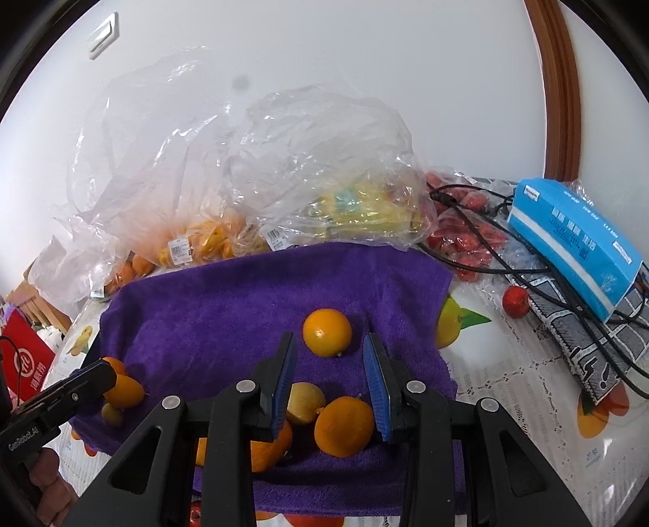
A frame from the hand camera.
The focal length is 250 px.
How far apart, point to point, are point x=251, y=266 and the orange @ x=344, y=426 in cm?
approx. 17.9 cm

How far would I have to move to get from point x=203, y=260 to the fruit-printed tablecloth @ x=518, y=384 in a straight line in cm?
approx. 35.6 cm

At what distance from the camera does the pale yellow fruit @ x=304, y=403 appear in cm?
approx. 13.0 cm

